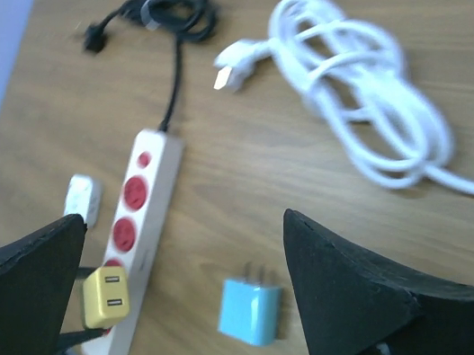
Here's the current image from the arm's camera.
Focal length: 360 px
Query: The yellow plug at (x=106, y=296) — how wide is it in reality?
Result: 3.8cm
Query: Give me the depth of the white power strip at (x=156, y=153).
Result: 35.9cm
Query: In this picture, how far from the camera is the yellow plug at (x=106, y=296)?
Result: 27.7cm
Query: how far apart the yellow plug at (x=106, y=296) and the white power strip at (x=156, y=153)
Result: 14.6cm
